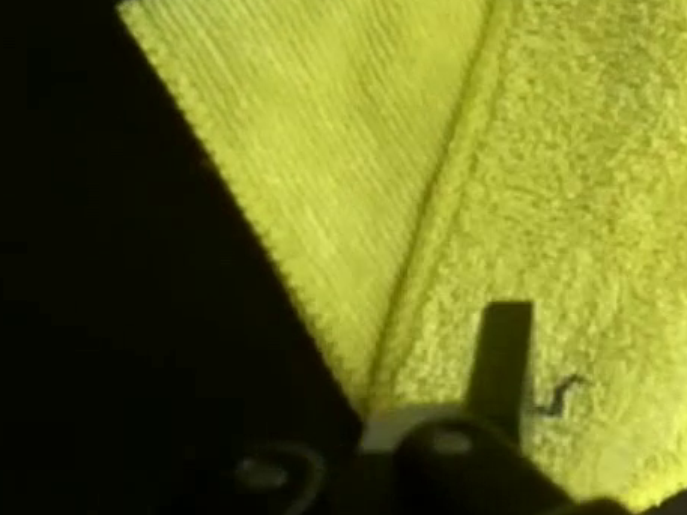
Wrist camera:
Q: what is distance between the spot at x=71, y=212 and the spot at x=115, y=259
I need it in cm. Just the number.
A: 1.2
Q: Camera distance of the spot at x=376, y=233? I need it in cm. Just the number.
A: 21.0
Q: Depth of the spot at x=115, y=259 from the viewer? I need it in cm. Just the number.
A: 21.9
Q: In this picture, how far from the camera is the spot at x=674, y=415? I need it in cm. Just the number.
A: 19.2
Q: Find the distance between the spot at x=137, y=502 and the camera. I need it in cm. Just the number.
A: 21.8
